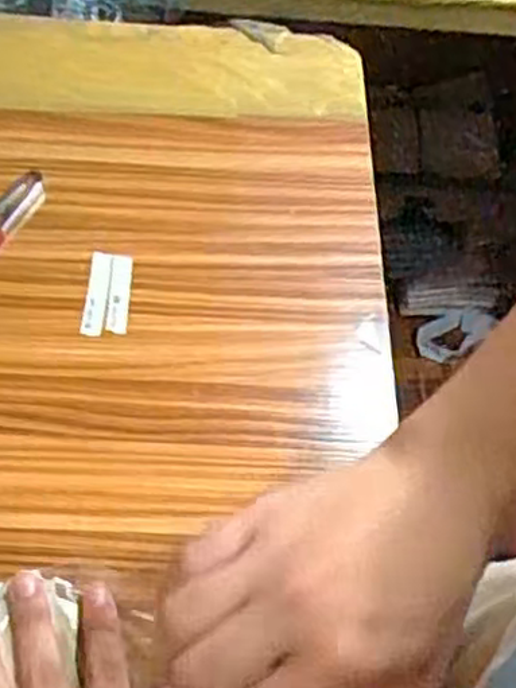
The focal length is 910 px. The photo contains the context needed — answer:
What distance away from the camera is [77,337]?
21.69 inches

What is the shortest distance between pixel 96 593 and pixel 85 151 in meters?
0.317

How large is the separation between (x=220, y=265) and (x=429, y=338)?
105.9 centimetres

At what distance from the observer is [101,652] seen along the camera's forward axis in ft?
1.439

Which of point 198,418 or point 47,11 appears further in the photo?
point 47,11

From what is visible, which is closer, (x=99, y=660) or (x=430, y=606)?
(x=430, y=606)

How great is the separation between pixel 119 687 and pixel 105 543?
8.1 centimetres

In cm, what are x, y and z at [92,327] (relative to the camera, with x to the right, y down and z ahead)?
(-10.1, -1.0, 55.5)

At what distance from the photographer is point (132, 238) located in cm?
59.9

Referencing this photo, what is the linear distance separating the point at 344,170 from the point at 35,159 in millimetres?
213

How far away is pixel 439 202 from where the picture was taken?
5.015 feet

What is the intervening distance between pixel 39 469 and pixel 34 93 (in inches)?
11.59

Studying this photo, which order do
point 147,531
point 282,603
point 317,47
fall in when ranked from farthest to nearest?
1. point 317,47
2. point 147,531
3. point 282,603

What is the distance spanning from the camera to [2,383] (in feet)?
1.726

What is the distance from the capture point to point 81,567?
468 millimetres

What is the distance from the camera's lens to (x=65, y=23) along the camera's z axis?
0.713 metres

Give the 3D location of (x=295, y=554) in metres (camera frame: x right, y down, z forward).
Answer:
(0.014, 0.078, 0.336)

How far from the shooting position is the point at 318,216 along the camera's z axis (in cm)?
63.0

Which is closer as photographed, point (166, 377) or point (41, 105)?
point (166, 377)

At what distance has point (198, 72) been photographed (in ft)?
2.228

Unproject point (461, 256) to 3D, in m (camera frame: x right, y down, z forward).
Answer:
(0.352, -0.149, 1.643)

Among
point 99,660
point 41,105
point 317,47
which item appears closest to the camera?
point 99,660

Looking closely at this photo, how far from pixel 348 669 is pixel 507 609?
0.694ft
